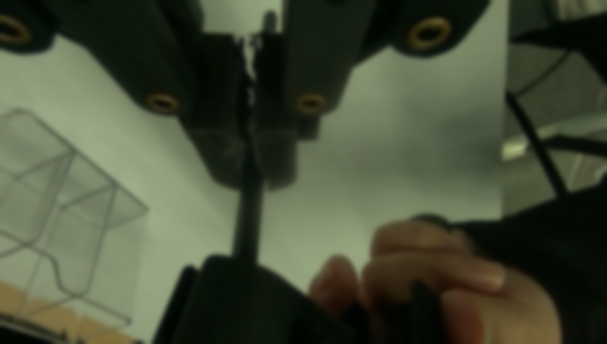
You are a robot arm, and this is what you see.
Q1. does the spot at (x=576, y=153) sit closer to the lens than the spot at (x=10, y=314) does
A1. Nope.

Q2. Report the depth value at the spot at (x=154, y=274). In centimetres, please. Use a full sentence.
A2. The depth of the spot at (x=154, y=274) is 38.6 centimetres.

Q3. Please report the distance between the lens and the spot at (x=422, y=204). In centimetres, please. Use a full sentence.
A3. From where the picture was taken, the spot at (x=422, y=204) is about 37.3 centimetres away.

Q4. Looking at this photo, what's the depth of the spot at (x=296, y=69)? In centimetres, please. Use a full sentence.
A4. The distance from the camera to the spot at (x=296, y=69) is 6.3 centimetres.

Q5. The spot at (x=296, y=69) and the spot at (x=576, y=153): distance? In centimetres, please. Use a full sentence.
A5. distance from the spot at (x=296, y=69) to the spot at (x=576, y=153) is roughly 153.5 centimetres

